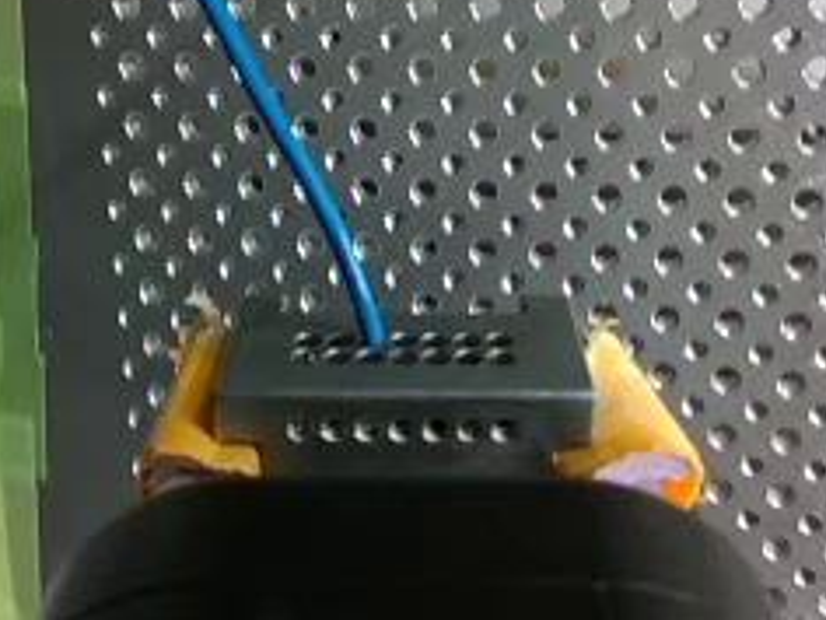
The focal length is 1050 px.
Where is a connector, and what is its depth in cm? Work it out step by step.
Position in the image: (404, 366)
Opposite edges: (218, 385), (589, 385)
Apparent span = 589 - 218 = 371 px
Real span ~ 4.0 cm
Distance = focal length * real span / apparent span = 1050 * 4.0 / 371 = 11.3 cm
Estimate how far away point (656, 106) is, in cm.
33.3
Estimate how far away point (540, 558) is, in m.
0.079
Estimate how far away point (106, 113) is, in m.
0.365
